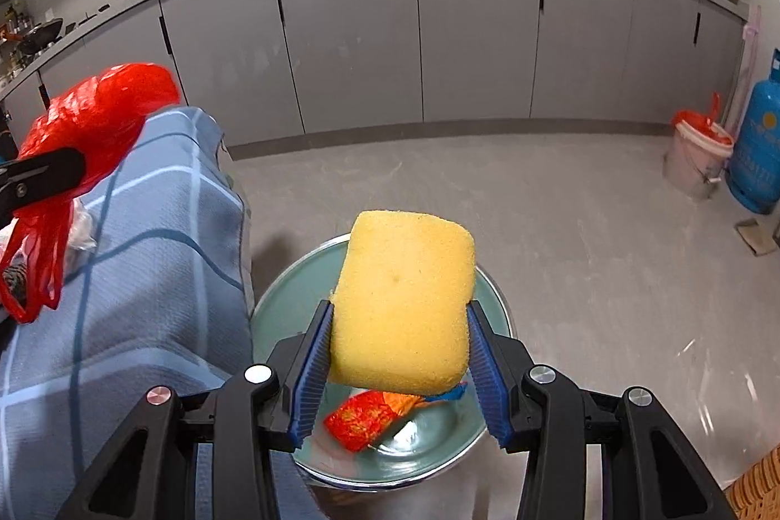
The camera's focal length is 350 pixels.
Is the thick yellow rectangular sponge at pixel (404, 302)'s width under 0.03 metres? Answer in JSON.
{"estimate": false}
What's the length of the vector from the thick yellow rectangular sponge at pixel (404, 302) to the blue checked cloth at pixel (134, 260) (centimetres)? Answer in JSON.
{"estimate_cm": 19.3}
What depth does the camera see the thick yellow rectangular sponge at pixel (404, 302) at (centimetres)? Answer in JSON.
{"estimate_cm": 11.4}
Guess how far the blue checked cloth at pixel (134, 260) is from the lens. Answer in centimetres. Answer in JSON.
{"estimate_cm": 18.3}
